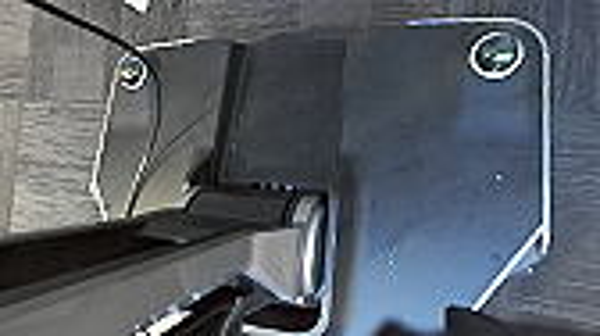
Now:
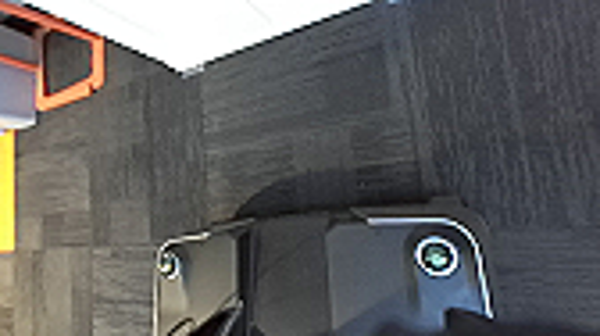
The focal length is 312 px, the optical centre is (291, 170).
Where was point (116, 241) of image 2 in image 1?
[57, 95]
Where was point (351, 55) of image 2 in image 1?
out of view
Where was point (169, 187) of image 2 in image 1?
[136, 34]
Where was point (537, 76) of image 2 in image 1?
out of view
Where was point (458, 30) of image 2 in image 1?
out of view
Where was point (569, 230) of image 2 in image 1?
[593, 115]
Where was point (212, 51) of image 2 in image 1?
out of view
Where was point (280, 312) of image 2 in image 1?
[270, 135]
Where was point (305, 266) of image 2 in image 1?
[311, 85]
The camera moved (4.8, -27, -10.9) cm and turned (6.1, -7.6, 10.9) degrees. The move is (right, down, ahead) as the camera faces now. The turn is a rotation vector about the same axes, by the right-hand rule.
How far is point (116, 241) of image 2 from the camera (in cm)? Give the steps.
Same point in image 1: (57, 95)
Lens distortion: small
Corrected for the turn = (57, 95) rotated by (-6.1, 7.6, -10.9) degrees = (112, 171)
Shift in y = 171 − 241 = -70 px
Pixels from centre = 171 − 170 = 1 px
Depth = (focal length × move down − pixels from centre × move ahead) ÷ shift = (312 × (-27) − 1 × (-10.9)) ÷ (-70) = (-8424 − (-10.9)) ÷ (-70) = -8413.1 ÷ (-70) = 120.2 cm
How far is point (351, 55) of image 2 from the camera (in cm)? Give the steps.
Same point in image 1: out of view, so can't triangulate
Depth by eye ≈ 82.7 cm
